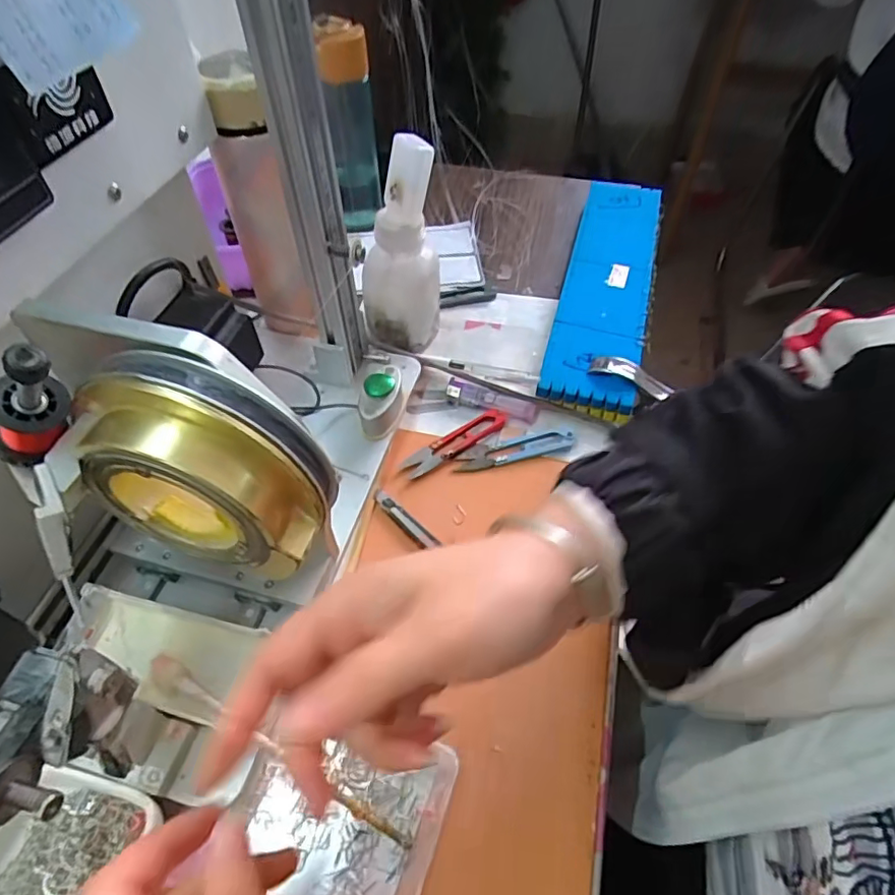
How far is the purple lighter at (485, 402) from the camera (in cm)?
48.2
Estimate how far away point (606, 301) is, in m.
0.56
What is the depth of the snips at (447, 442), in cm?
45.9
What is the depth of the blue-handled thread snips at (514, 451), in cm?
45.4
